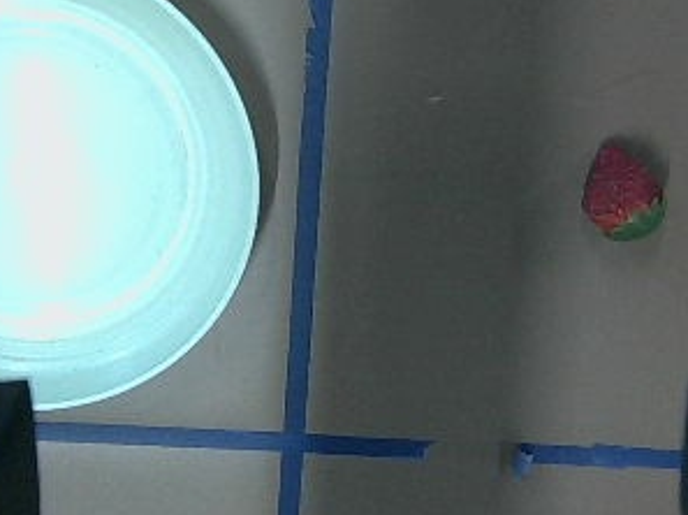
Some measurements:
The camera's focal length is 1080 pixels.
(1) Looking at this photo, what's the depth of the plate at pixel [17, 184]? Use metres.
Solution: 0.460
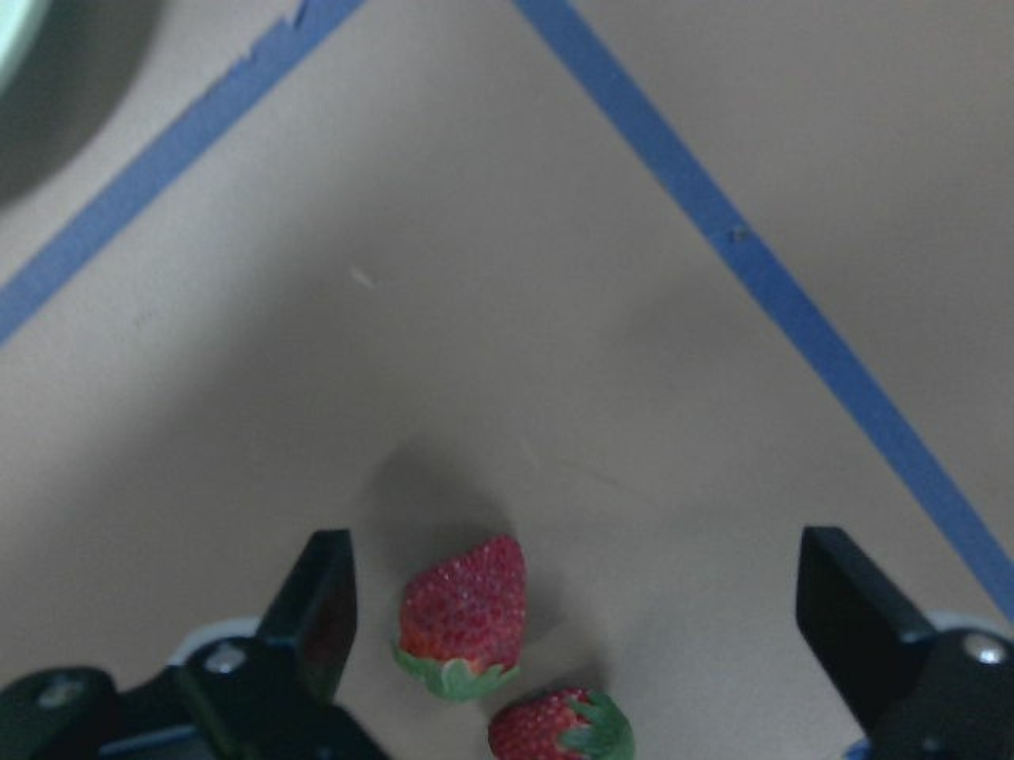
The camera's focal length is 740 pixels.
(2) Looking at this photo, what's the depth of the strawberry at pixel [463, 608]? Use metres.
Solution: 0.171
